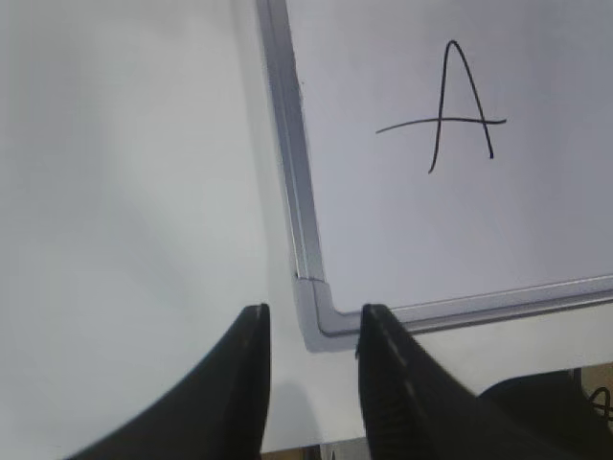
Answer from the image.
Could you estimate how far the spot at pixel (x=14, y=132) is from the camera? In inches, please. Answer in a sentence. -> Measured from the camera, the spot at pixel (x=14, y=132) is 10.8 in away.
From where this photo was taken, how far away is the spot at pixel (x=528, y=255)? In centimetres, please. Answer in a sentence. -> Seen from the camera, the spot at pixel (x=528, y=255) lies at a depth of 30.4 cm.
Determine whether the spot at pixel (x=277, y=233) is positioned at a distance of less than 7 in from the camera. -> No.
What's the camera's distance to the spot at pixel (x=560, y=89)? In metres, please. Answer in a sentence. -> Relative to the camera, the spot at pixel (x=560, y=89) sits at a depth of 0.300 m.
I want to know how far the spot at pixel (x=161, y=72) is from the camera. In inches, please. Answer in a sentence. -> In camera coordinates, the spot at pixel (x=161, y=72) has a depth of 11.0 in.
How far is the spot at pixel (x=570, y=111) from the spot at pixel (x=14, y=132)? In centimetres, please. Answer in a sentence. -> The spot at pixel (x=570, y=111) and the spot at pixel (x=14, y=132) are 33.7 cm apart.
